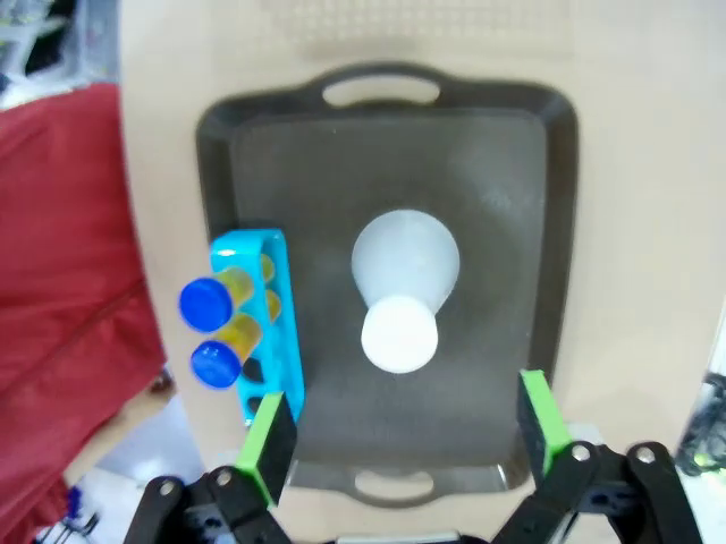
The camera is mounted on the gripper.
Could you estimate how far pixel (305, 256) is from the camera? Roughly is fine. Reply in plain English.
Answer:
0.34 m from the camera.
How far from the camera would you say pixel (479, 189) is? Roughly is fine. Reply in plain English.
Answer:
Maybe 0.30 m.
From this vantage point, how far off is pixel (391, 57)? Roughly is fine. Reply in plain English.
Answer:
0.28 m.
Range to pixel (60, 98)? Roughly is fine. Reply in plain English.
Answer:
Approximately 0.31 m.
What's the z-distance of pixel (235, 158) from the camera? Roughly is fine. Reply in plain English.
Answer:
About 0.32 m.
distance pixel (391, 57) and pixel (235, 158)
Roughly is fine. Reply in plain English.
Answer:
Close to 0.15 m.
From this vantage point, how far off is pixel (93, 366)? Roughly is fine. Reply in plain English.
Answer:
I'd estimate 0.37 m.
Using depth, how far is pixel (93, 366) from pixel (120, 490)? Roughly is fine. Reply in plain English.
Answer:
The distance is about 2.38 m.
